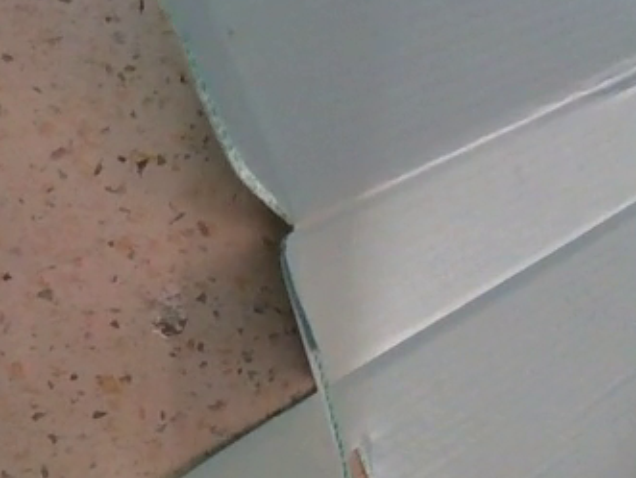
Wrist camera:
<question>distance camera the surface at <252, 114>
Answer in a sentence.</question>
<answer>The range from the camera to the surface at <252, 114> is 0.167 metres.</answer>
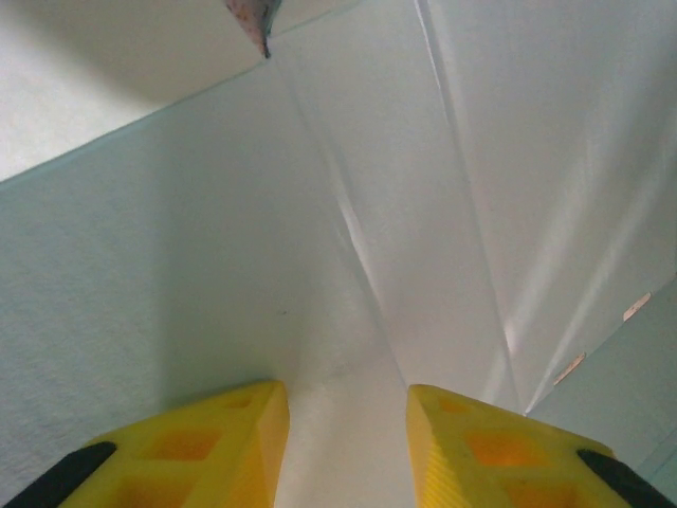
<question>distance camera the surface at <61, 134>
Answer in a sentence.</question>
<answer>The range from the camera to the surface at <61, 134> is 0.063 metres.</answer>
